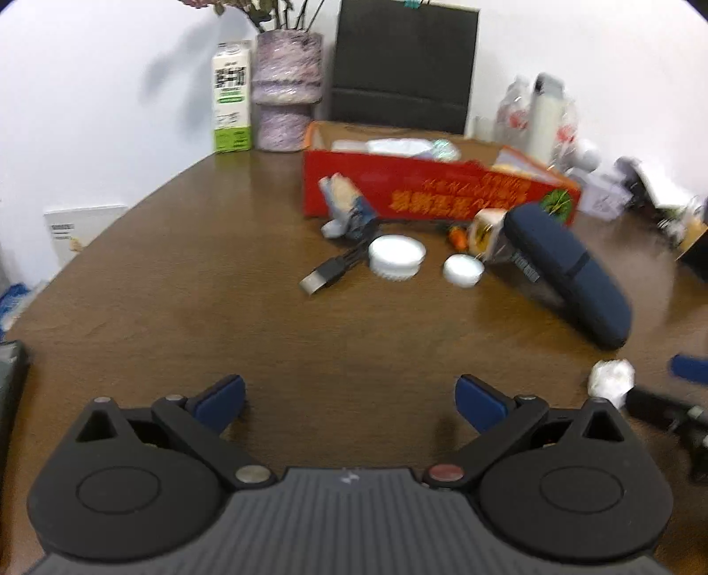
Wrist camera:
What is the depth value of the spot at pixel 327,431? In m, please. Digits only. -> 0.142
Depth estimate for the spot at pixel 112,182, please. In m, please. Digits only. -> 0.692
Tell me the distance from the viewpoint to the spot at pixel 547,441. In m, please. Digits only. -> 0.081
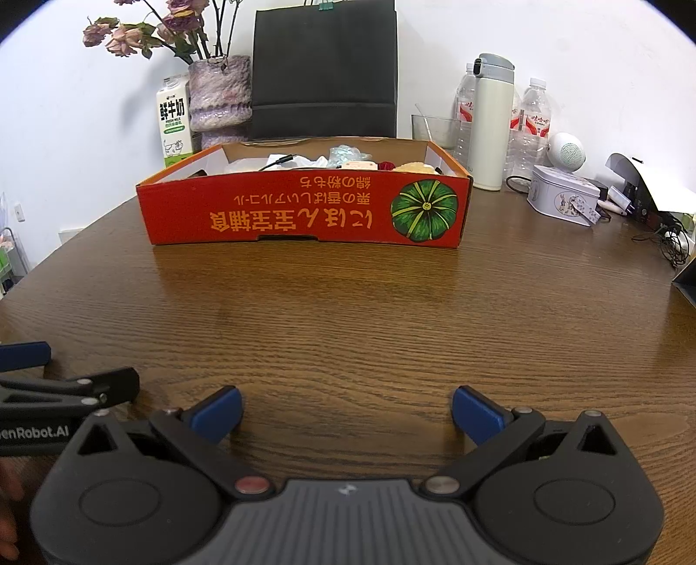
What is the depth value of the spot at pixel 183,237? In m, please. Digits only. -> 0.293
Depth estimate for the spot at pixel 122,391, please. In m, please. Digits only. -> 0.134
Tell me the distance from the viewpoint to the spot at pixel 539,158. In m, please. Digits only. -> 0.493
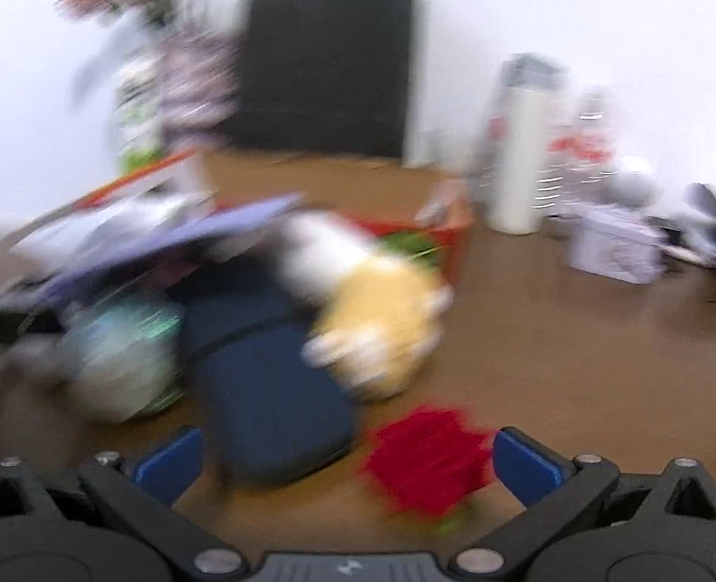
What is the depth value of the spot at pixel 68,86? In m, please. Digits only. -> 0.742
Depth estimate for the spot at pixel 274,342, please. In m, please. Digits only. -> 0.217
Tell me the distance from the viewpoint to the spot at pixel 406,3. In m, please. Digits only. -> 0.477
